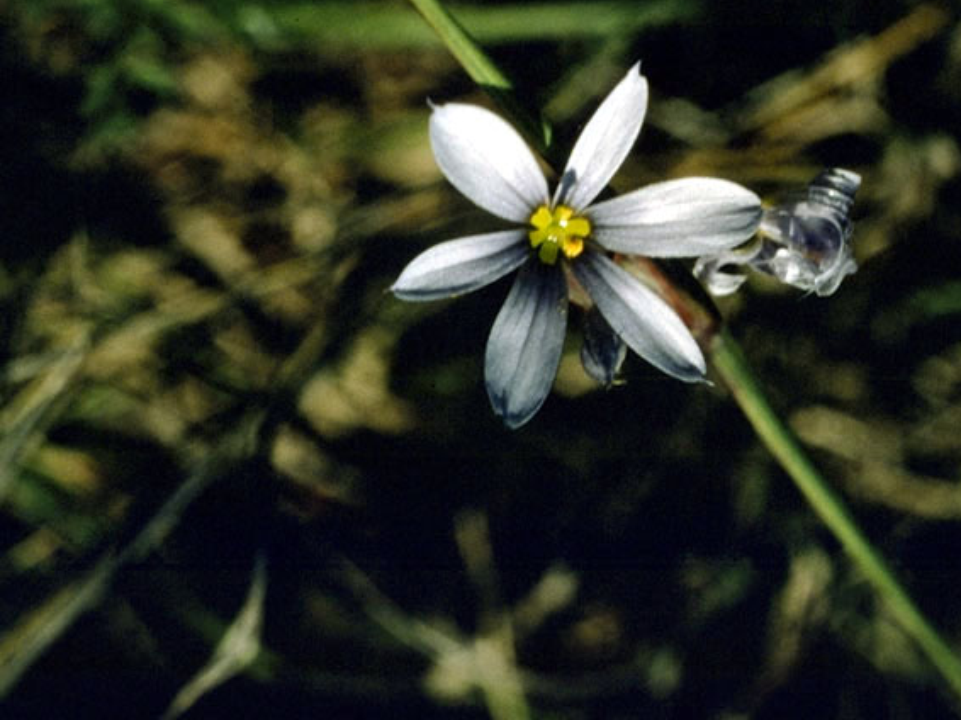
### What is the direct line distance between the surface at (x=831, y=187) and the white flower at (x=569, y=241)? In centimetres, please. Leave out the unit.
1.4

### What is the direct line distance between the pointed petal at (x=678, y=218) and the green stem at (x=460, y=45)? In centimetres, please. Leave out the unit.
1.4

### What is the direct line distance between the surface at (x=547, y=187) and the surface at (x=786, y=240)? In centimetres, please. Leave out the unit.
1.3

